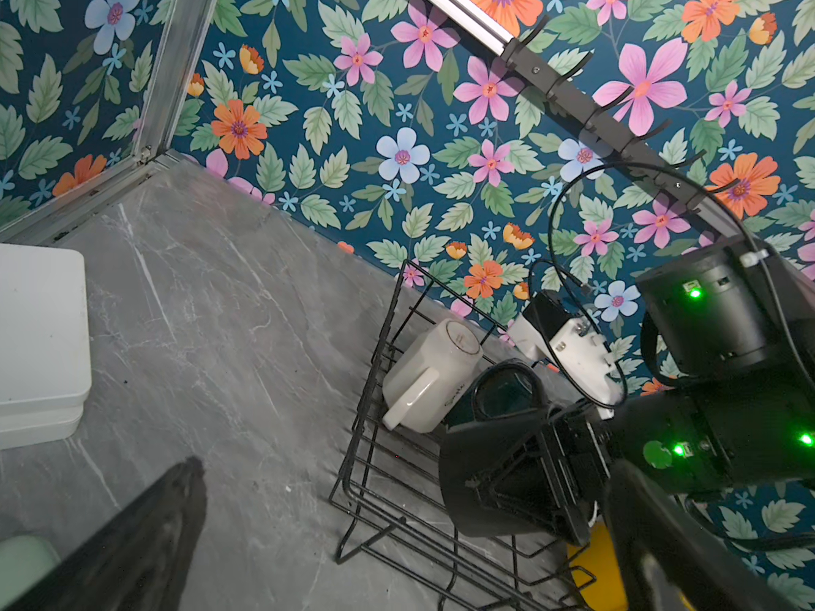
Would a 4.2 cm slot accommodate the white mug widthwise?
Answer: nope
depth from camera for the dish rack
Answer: 46.8 cm
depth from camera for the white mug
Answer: 43.8 cm
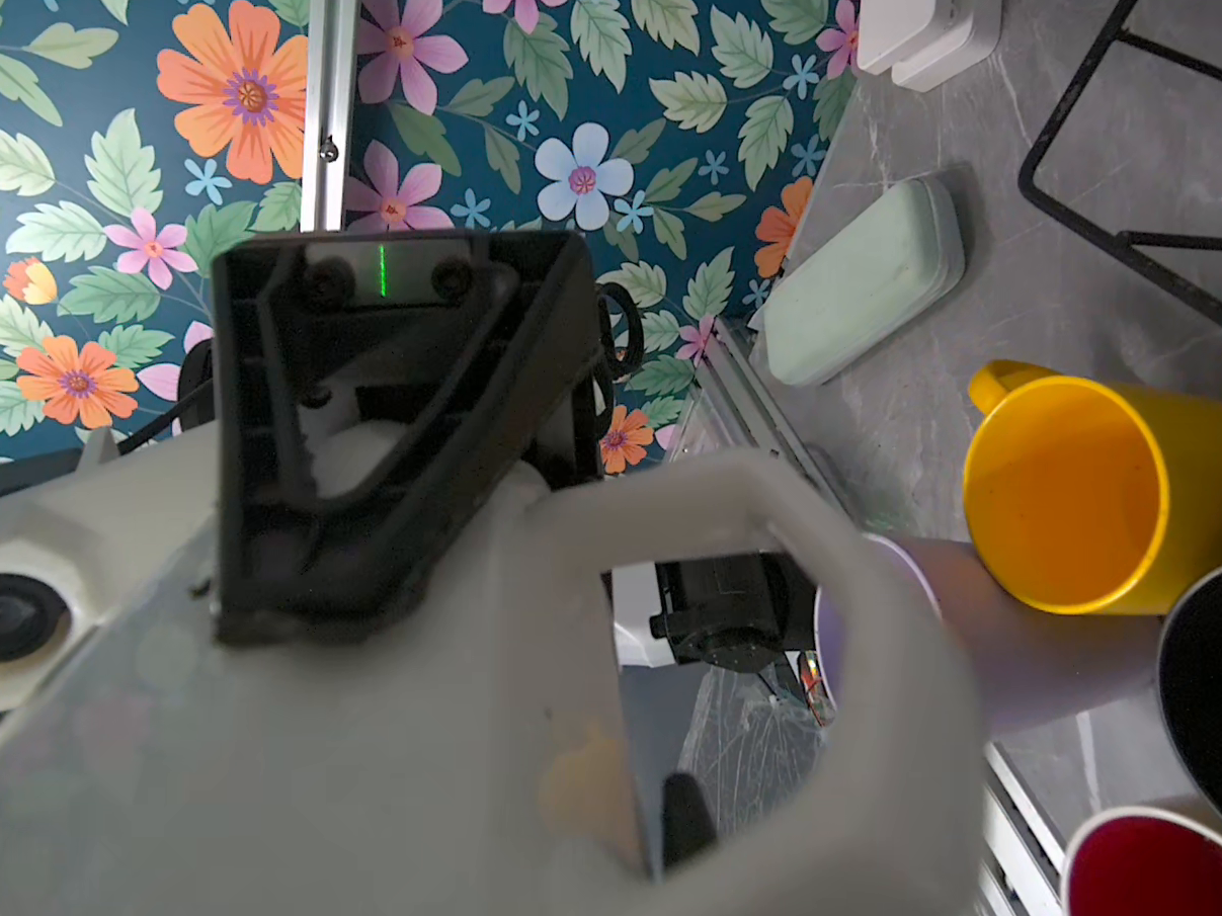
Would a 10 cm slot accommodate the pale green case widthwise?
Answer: yep
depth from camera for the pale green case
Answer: 43.1 cm
